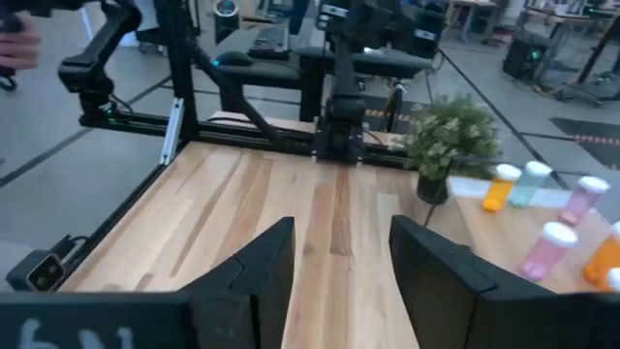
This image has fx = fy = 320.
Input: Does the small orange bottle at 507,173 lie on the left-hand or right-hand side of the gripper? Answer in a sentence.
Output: To center on the small orange bottle at 507,173, the arm must translate right.
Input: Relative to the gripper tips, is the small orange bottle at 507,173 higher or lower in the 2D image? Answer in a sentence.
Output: The small orange bottle at 507,173 is higher in the 2D image.
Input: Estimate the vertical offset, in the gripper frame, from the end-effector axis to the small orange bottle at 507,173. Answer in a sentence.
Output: For the arm to point straight at the small orange bottle at 507,173, its up/down shift in the gripper frame is 74 millimeters down.
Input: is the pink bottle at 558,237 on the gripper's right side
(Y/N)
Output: Y
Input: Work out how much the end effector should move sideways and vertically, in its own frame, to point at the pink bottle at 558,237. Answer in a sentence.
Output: Aligning the claw with the pink bottle at 558,237 in the gripper frame takes 220 millimeters right and 101 millimeters down.
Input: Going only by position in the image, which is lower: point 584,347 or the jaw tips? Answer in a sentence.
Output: Point 584,347 is lower in the image.
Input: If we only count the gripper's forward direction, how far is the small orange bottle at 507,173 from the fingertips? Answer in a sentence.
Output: The along-axis distance from the fingertips to the small orange bottle at 507,173 works out to 262 millimeters.
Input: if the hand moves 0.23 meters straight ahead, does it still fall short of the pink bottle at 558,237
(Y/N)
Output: N
